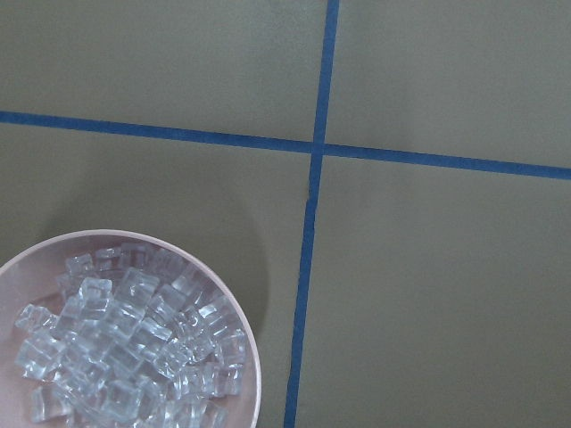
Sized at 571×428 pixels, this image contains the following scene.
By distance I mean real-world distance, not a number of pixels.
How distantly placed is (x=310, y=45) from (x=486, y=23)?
157 millimetres

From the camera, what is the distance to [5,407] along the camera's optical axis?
302 millimetres

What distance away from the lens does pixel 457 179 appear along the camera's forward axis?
0.364 meters

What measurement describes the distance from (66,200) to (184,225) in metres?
0.104

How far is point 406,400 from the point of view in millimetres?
368

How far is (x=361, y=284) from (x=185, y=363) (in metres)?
0.161

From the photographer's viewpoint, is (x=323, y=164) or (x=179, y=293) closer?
(x=179, y=293)

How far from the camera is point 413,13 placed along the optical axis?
0.360 metres

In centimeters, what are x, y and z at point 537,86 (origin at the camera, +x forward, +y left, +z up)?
(36.3, -22.2, 11.1)

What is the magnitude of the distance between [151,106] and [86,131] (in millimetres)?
60

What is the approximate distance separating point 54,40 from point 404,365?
1.371 ft

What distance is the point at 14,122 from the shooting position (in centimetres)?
35.7

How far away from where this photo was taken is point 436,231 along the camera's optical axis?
36.5cm

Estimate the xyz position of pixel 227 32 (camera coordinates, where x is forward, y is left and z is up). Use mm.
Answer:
(358, 51, 156)

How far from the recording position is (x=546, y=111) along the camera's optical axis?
0.364 m

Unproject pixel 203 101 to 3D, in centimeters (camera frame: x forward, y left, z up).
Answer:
(35.9, 7.2, 9.7)

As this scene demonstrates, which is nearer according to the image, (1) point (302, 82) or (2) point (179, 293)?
(2) point (179, 293)

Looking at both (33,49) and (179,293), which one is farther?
(33,49)

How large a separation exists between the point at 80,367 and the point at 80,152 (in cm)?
17.7

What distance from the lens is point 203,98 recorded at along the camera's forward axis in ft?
1.177

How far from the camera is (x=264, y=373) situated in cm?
36.6
